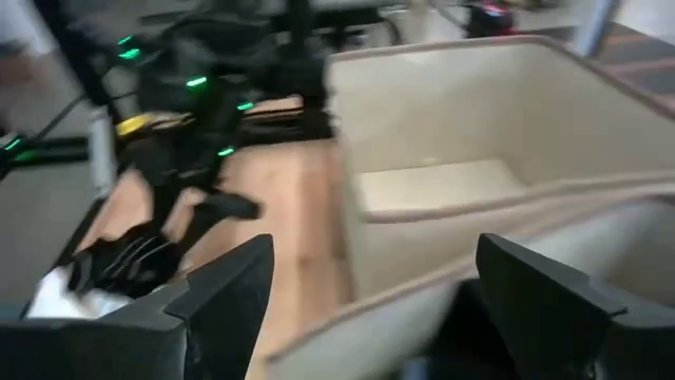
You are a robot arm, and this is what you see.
The 3D distance between pixel <83, 247> and pixel <427, 160> comes to 53.8cm.
Pixel <427, 160> lies at roughly 57.2cm from the camera.
Pixel <133, 251> and pixel <11, 168> sit about 42.6cm from each other.
Relative to the camera, pixel <59, 40> sits at a depth of 49.3cm.
The estimated depth of pixel <83, 247> from the camera is 48.8cm.
